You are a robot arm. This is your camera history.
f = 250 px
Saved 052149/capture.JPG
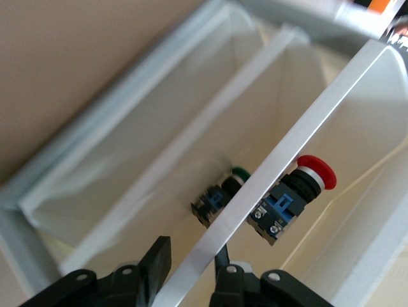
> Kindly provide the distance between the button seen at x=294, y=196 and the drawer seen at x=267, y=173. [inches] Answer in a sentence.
The estimated distance from the drawer seen at x=267, y=173 to the button seen at x=294, y=196 is 3.1 inches.
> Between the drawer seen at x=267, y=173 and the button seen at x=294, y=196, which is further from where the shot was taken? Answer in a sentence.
Comparing how far the button seen at x=294, y=196 and the drawer seen at x=267, y=173 are from the camera, the farther is the button.
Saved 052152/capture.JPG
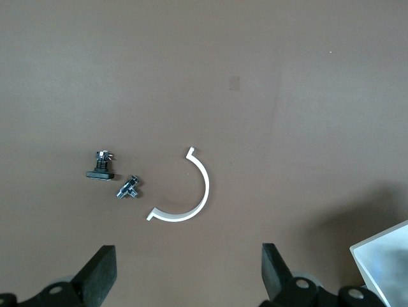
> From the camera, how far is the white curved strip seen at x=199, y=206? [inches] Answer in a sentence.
The range from the camera to the white curved strip seen at x=199, y=206 is 22.0 inches.
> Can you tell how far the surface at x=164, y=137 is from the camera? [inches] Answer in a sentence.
In this image, the depth of the surface at x=164, y=137 is roughly 21.8 inches.
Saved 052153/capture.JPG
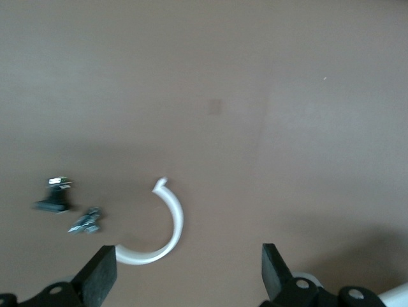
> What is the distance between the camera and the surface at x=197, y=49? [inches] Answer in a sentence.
In camera coordinates, the surface at x=197, y=49 has a depth of 17.8 inches.
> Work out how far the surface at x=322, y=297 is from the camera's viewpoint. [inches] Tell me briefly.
The surface at x=322, y=297 sits 4.0 inches from the camera.
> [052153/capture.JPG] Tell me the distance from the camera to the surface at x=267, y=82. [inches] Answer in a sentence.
In camera coordinates, the surface at x=267, y=82 has a depth of 18.1 inches.
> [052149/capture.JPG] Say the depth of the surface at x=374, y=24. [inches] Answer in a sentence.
The range from the camera to the surface at x=374, y=24 is 18.9 inches.
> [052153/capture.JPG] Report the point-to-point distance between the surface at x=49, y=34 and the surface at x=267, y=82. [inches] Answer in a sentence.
Measured in 3D, the distance from the surface at x=49, y=34 to the surface at x=267, y=82 is 16.0 inches.
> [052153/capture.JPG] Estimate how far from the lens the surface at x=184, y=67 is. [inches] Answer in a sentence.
The range from the camera to the surface at x=184, y=67 is 17.9 inches.
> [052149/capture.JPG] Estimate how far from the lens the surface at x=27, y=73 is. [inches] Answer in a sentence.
The estimated depth of the surface at x=27, y=73 from the camera is 6.2 inches.
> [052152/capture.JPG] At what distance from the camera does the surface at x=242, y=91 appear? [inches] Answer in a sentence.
Seen from the camera, the surface at x=242, y=91 lies at a depth of 21.1 inches.
